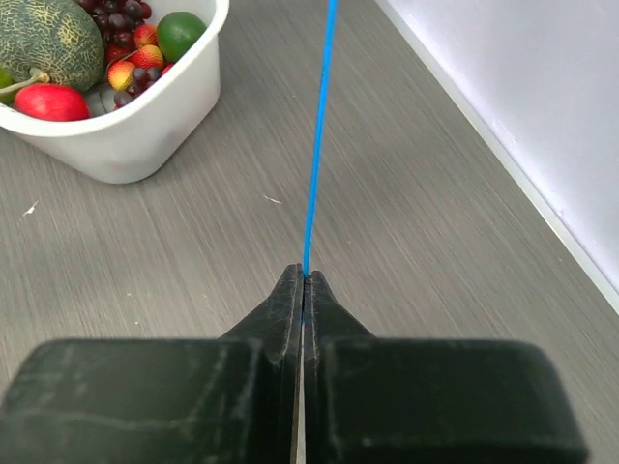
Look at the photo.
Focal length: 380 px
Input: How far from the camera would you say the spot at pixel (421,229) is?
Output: 19.4 in
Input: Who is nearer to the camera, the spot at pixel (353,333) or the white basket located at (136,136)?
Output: The spot at pixel (353,333)
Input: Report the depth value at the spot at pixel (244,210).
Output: 18.9 in
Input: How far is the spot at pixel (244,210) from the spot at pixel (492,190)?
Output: 13.5 in
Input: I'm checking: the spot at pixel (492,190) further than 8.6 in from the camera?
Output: Yes
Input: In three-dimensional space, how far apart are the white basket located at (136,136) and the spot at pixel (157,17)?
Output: 9.0 in
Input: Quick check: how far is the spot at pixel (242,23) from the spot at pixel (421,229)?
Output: 17.2 in
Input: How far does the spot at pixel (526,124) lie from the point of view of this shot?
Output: 21.0 in
